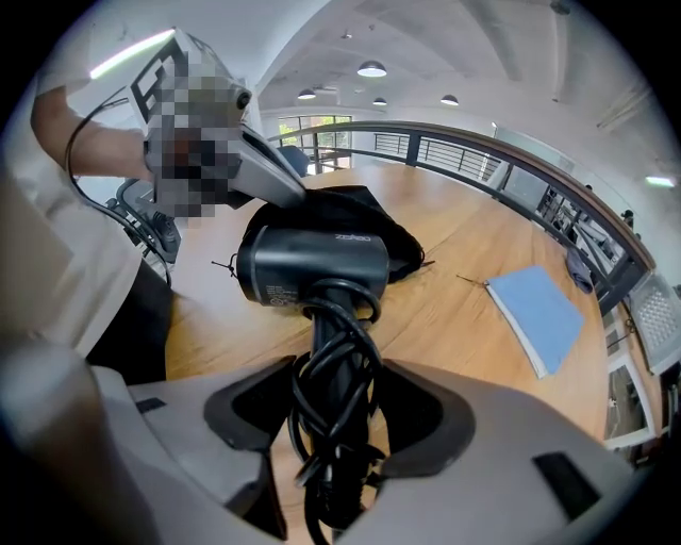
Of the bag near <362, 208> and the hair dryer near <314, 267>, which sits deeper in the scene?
The bag

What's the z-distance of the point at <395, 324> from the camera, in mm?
159mm

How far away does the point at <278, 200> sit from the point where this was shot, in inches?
5.0in

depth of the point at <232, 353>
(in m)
0.140m

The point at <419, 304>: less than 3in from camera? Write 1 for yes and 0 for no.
0

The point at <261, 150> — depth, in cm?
13.0cm

